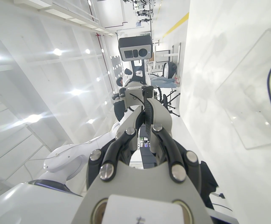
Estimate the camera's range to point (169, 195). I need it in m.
~0.051 meters
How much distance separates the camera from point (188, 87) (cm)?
~36.3 centimeters
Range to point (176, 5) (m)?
~2.446 meters
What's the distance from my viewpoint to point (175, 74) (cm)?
~262.5 centimeters
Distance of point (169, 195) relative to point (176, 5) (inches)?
~143.7 inches
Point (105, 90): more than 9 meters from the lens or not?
No
